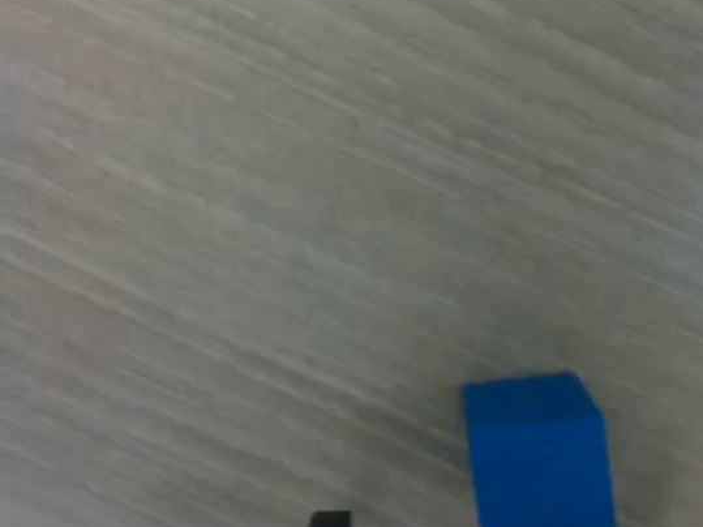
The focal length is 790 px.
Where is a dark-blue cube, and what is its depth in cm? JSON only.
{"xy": [538, 427], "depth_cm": 14.8}
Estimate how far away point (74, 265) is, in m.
0.17
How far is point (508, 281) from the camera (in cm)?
16.8
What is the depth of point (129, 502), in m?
0.17
